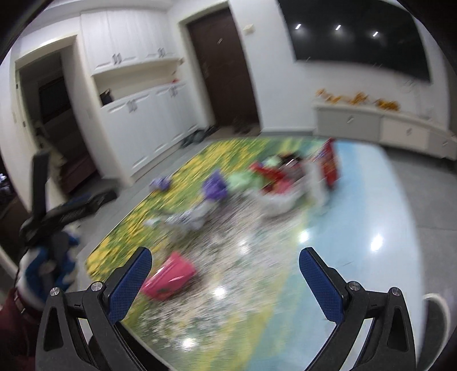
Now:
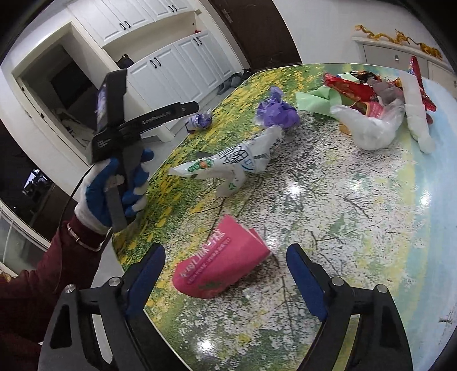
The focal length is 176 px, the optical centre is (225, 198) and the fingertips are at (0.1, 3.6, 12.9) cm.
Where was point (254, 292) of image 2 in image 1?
[189, 296]
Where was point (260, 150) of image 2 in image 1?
[197, 216]
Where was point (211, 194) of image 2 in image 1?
[165, 240]
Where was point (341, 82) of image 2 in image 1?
[261, 168]
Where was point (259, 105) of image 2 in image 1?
[204, 181]
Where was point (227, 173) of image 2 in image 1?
[176, 229]
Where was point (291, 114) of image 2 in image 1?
[222, 192]
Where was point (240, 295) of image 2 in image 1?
[181, 299]
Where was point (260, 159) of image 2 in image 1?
[197, 221]
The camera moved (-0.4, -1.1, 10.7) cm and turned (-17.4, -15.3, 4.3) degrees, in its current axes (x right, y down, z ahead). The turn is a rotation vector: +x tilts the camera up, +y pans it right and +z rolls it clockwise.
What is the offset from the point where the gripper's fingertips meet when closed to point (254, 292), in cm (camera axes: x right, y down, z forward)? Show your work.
Same point in image 1: (189, 296)
Lens distortion: too large to triangulate
Depth by eye ≈ 11.7 cm
Right of the camera ≈ 2.1 cm
Down from the camera ≈ 7.0 cm
From the fingertips = (right, down, depth) - fingertips = (2.1, 7.0, 11.7) - (0.1, 3.6, 12.9) = (2.0, 3.4, -1.2) cm
Would closing now pinch that exact spot? no
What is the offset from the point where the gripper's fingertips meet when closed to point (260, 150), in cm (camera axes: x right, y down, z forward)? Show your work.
Same point in image 1: (197, 216)
Lens distortion: too large to triangulate
Depth by eye ≈ 15.1 cm
Right of the camera ≈ 3.0 cm
Down from the camera ≈ -4.3 cm
From the fingertips = (right, down, depth) - fingertips = (3.0, -4.3, 15.1) - (0.1, 3.6, 12.9) = (2.9, -7.9, 2.2) cm
Would closing now pinch that exact spot? no
